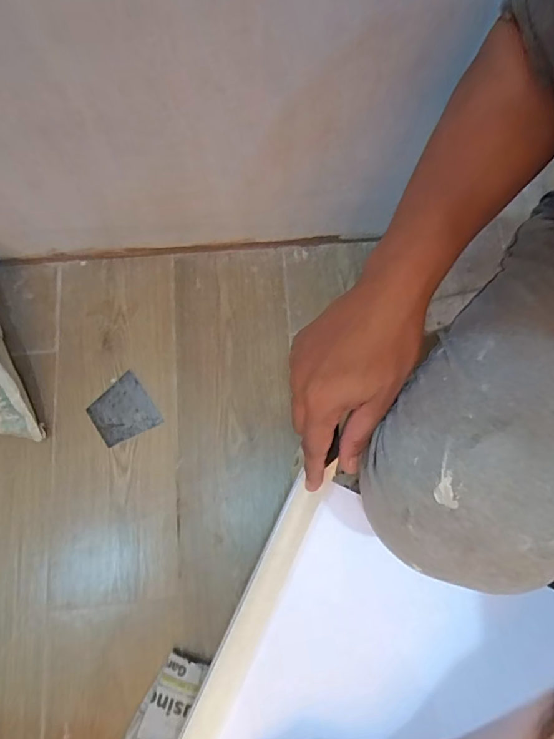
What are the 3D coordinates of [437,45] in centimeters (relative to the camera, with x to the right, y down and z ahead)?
(15.8, -32.0, 43.5)

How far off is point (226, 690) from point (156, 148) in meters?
0.57

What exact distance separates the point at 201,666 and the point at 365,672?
386 millimetres

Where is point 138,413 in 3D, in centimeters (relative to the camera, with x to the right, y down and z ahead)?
(-23.3, 7.4, 73.8)

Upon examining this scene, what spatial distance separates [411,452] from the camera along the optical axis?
273mm

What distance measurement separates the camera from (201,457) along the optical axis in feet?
2.37

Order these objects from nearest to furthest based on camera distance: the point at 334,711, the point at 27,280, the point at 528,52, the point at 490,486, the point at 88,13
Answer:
the point at 490,486
the point at 528,52
the point at 334,711
the point at 88,13
the point at 27,280

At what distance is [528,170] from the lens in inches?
12.58

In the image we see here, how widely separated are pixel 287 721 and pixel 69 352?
63.7cm

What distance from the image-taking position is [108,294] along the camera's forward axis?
0.78 metres

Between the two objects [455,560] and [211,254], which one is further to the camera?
[211,254]

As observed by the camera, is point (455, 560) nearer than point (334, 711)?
Yes

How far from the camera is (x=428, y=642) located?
0.36m

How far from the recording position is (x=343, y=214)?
0.72m

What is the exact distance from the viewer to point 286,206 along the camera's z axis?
0.69 m

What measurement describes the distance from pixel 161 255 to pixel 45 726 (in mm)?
757

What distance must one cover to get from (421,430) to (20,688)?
745 millimetres

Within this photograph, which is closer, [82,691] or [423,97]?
[423,97]

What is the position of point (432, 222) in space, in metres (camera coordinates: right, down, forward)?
(0.105, -0.100, 0.299)

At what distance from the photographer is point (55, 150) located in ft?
1.75

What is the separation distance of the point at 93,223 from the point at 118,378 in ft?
0.83

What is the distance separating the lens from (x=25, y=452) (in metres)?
0.72

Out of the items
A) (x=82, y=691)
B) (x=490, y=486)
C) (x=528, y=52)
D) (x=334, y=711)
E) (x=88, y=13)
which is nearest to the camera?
(x=490, y=486)
